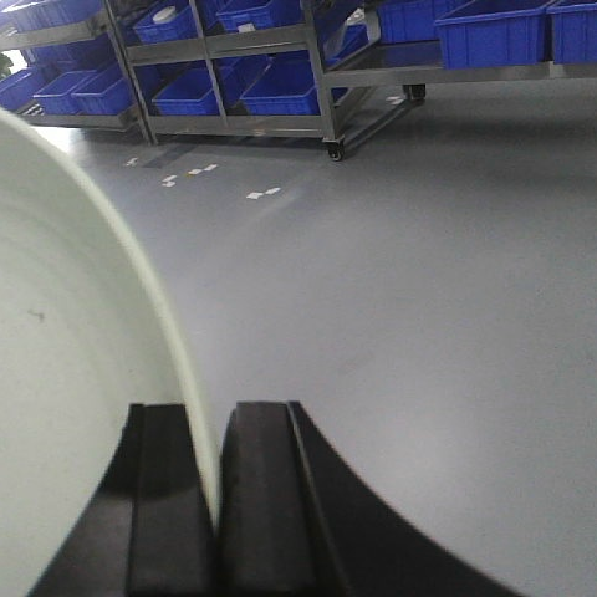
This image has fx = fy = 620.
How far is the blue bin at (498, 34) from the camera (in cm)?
198.7
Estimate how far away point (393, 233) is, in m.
2.11
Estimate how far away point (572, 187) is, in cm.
202.7
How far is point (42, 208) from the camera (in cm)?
14.8
